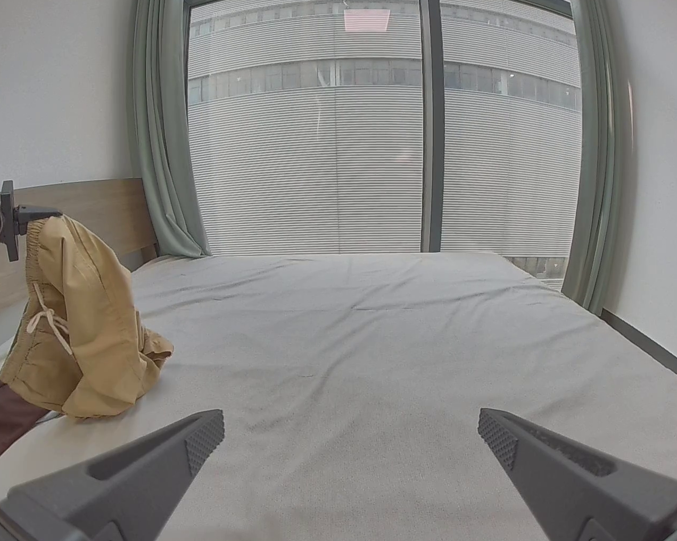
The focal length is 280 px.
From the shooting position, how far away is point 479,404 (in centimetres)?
41.5

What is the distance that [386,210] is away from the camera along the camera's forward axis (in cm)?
153.6

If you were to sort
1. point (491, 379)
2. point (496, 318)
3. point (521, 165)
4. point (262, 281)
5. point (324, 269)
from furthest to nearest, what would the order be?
point (521, 165), point (324, 269), point (262, 281), point (496, 318), point (491, 379)

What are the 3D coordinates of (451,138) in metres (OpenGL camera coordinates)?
(0.594, 0.702, -1.311)

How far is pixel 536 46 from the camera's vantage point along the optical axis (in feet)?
3.640

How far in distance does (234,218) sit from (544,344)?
1.594 meters

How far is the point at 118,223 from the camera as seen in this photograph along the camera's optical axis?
1192 mm

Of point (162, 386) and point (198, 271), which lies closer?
point (162, 386)

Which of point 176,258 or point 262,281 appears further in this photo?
point 176,258

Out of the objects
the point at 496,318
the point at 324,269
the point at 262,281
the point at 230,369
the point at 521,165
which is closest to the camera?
the point at 230,369

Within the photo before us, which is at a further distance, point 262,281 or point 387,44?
point 387,44

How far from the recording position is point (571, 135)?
48.17 inches

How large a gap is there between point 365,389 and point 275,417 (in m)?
0.171

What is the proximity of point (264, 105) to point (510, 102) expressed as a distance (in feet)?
4.537

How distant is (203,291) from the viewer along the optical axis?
3.174 feet

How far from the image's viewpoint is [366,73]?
1.325 meters

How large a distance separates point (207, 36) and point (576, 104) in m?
2.275

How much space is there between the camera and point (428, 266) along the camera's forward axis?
1.196m

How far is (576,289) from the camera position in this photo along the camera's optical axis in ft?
4.344

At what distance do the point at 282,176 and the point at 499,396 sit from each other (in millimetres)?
1458

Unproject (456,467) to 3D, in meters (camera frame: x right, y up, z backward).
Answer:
(0.160, -0.271, -0.307)

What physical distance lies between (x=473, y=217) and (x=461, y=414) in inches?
50.26

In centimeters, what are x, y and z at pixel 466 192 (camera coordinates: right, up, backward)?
(69.6, 42.6, -138.7)
